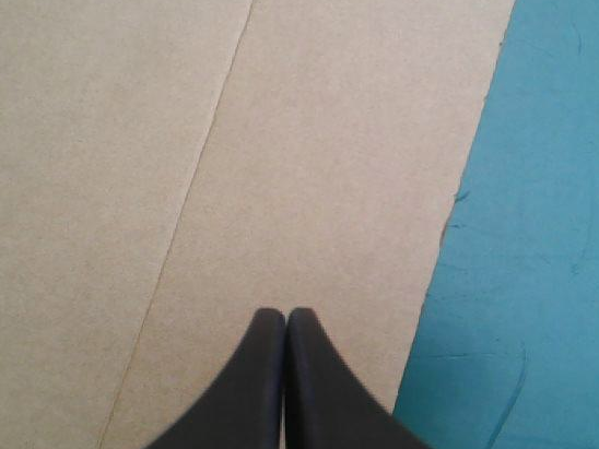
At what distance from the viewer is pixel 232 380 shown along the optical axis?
8.8 cm

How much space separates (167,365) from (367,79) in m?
0.133

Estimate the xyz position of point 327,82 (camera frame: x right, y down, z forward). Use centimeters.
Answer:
(1.1, -5.6, 21.0)

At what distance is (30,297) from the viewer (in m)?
0.211

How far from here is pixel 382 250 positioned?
0.202m

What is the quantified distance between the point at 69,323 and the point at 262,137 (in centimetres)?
10.4

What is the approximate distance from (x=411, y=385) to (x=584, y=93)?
0.123m

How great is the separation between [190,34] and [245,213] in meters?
0.078

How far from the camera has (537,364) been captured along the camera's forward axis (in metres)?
0.194

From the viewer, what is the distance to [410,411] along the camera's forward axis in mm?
196

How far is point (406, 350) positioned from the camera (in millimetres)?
197

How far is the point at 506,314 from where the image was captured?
0.643 ft

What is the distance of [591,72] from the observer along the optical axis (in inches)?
7.94

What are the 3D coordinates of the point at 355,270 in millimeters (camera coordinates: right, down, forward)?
(21, 17, 202)

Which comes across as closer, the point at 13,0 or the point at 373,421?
the point at 373,421

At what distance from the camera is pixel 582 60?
202 millimetres

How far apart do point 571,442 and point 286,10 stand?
0.617 ft

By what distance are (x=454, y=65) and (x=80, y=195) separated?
0.507ft

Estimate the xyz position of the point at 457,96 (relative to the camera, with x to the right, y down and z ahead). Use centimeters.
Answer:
(5.9, -4.8, 20.5)

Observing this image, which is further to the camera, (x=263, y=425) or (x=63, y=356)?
(x=63, y=356)
